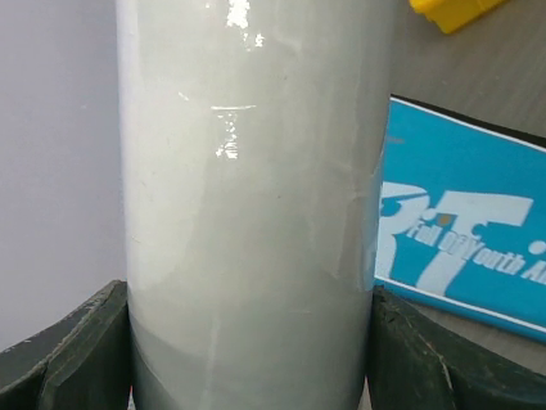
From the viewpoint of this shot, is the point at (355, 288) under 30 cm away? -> yes
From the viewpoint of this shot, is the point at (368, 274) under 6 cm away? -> no
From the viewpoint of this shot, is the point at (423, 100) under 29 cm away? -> no
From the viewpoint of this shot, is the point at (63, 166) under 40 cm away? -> no
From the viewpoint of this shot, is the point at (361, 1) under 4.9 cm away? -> no
